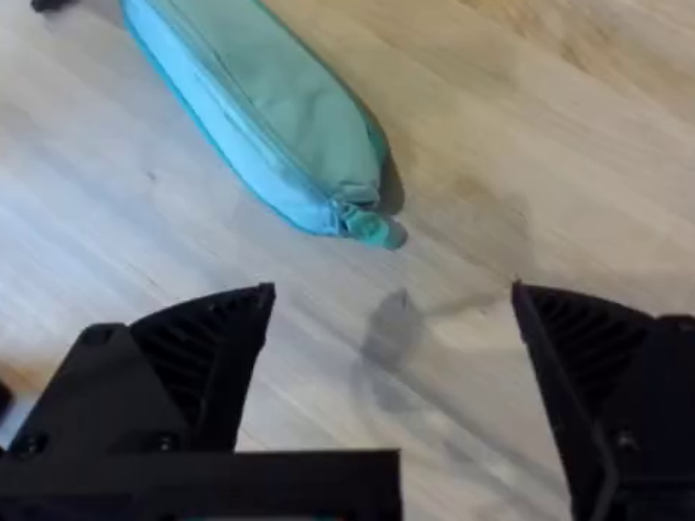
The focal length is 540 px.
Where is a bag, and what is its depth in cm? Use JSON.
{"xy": [258, 102], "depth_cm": 28.0}
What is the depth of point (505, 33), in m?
0.340
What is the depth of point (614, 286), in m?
0.324
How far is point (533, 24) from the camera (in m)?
0.337
